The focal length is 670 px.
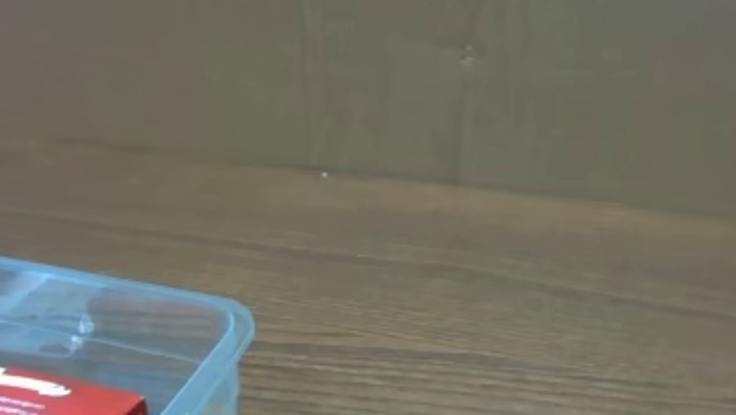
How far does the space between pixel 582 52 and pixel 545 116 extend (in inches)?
2.42

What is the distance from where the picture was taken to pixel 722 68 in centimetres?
52.8

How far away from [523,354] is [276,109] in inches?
14.33

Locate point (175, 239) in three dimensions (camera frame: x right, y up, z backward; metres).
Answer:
(-0.152, -0.026, -0.545)

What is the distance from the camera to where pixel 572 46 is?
0.556 metres

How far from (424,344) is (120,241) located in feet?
0.884

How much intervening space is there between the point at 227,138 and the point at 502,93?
0.277 meters

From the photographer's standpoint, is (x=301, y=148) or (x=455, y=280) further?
(x=301, y=148)

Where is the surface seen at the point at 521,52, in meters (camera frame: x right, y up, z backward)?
(0.131, 0.131, -0.570)

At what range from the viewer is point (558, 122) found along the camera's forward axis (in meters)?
0.584

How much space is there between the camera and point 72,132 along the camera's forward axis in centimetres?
73.7

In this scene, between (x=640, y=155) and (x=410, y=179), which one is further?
(x=410, y=179)

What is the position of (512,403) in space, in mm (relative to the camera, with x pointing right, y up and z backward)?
(82, -111, -363)

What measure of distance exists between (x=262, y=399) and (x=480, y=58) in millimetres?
353

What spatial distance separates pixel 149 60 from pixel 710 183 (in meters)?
0.535

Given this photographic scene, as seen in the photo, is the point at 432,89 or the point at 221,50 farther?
the point at 221,50

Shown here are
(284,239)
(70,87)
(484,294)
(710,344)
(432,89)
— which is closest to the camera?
(710,344)

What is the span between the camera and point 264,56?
64.0 cm

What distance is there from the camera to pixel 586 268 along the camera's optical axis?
49.8 cm

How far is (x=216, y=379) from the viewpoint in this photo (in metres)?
0.243

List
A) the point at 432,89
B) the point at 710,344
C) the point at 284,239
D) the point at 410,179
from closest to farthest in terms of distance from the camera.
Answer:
the point at 710,344, the point at 284,239, the point at 432,89, the point at 410,179

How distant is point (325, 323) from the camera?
0.435 metres

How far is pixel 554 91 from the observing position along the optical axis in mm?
575
